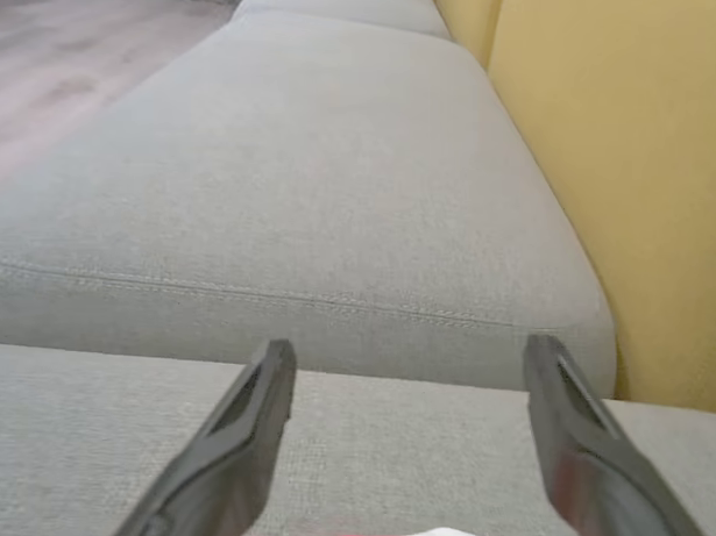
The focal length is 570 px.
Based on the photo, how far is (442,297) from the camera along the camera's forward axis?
450mm

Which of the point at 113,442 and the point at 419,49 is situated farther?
the point at 419,49

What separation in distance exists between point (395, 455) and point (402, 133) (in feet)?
1.563

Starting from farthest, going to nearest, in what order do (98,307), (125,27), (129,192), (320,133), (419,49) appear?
(125,27), (419,49), (320,133), (129,192), (98,307)

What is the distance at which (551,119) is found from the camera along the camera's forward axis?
0.808m

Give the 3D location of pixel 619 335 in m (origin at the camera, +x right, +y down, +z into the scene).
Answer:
(0.240, 0.062, 0.507)

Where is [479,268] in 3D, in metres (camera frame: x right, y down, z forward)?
(0.101, 0.000, 0.474)

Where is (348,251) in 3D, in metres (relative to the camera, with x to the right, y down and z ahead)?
(-0.007, -0.013, 0.466)

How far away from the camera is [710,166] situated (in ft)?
1.411

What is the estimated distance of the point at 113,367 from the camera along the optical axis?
0.977ft

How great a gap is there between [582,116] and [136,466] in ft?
2.106

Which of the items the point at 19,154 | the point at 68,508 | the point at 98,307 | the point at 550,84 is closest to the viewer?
the point at 68,508

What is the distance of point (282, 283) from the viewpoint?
44.3 centimetres

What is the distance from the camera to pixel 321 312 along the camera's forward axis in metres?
0.438

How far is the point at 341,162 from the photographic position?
0.573 metres

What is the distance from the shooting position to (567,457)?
0.269 feet

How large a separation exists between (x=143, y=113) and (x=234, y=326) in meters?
0.327

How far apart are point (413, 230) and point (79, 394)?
29.9 cm

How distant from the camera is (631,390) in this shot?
48.4 cm

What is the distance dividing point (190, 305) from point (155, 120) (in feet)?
0.902

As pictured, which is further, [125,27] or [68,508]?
[125,27]

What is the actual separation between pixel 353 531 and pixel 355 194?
0.348 meters

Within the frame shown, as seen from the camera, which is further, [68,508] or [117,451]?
[117,451]
